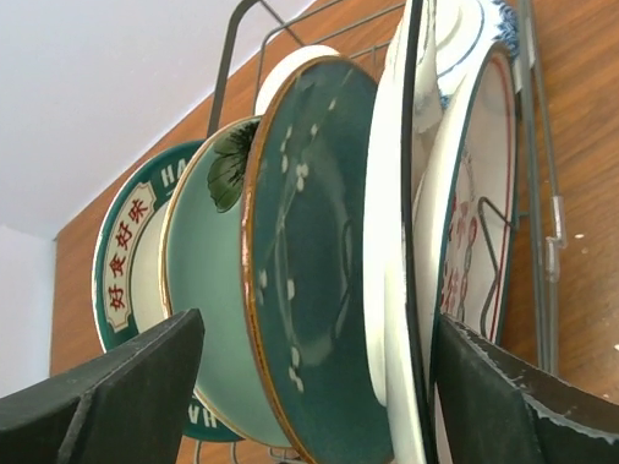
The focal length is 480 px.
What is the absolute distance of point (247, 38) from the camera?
592 mm

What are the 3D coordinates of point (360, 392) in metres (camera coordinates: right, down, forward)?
(0.024, 0.074, 0.217)

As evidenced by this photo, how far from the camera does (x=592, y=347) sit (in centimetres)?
26.8

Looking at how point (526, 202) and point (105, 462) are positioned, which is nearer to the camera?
point (105, 462)

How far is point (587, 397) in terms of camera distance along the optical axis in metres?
0.081

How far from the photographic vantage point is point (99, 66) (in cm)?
58.6

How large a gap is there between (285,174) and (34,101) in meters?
0.545

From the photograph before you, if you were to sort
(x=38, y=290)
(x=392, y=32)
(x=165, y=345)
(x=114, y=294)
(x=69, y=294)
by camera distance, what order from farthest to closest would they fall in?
(x=38, y=290) → (x=69, y=294) → (x=392, y=32) → (x=114, y=294) → (x=165, y=345)

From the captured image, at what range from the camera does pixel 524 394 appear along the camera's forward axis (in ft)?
0.264

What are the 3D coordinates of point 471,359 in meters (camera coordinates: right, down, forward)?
(0.036, 0.029, 0.104)

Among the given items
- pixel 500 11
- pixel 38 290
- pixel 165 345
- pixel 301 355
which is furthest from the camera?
pixel 38 290

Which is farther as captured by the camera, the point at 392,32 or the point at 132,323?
the point at 392,32

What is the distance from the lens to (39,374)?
675 millimetres

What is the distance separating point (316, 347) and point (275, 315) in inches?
1.13

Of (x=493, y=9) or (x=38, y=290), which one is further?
(x=38, y=290)

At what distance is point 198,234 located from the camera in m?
0.244

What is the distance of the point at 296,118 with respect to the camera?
20.0cm

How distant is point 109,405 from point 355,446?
5.88 inches

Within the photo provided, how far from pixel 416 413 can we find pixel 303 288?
0.088 meters

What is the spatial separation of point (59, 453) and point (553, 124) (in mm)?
352

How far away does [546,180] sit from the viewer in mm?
320

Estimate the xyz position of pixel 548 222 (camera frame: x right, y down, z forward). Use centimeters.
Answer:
(16.1, -0.7, 31.0)

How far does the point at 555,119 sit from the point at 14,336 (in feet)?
2.383
